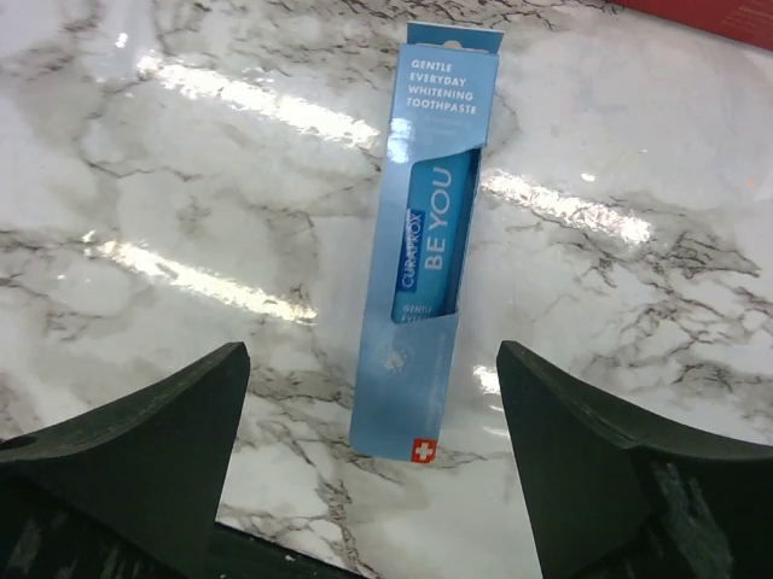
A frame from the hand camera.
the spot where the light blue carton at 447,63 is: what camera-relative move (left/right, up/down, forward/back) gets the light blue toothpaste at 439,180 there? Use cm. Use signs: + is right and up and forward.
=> [0.2, 3.9, -1.2]
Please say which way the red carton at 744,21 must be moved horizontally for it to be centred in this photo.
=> left
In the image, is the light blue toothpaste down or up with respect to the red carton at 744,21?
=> down
